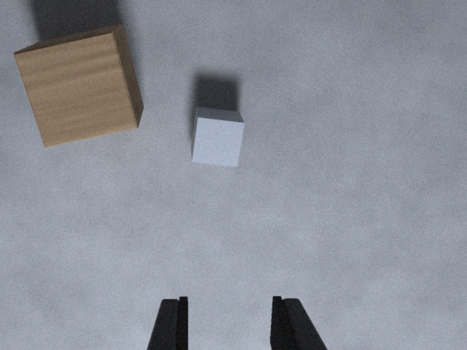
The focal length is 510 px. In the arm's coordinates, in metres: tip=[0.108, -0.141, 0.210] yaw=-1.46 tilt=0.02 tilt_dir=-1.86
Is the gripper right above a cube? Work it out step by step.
Cube: pixel (217, 136)
Where the gripper would land: (199, 123)
Gap right in the picture ≈ 0.011 m
Gap up in the picture ≈ -0.008 m
Picture right, in the arm's axes = (cos(yaw), sin(yaw)) = (cos(-1.46), sin(-1.46)) = (0.111, -0.994)
Picture up, in the arm's axes = (-sin(yaw), cos(yaw)) = (0.994, 0.111)
Move = gap right * picture right + gap up * picture up = 0.011 * (0.111, -0.994) + (-0.008) * (0.994, 0.111) = (-0.007, -0.012) m
Target = tip + move = (0.108, -0.141) + (-0.007, -0.012) = (0.101, -0.153) m
Distance to move = sqrt((-0.007)^2 + (-0.012)^2) = 0.014 m
Lined up (within 0.02 m)? 0.014 < 0.02, so yes
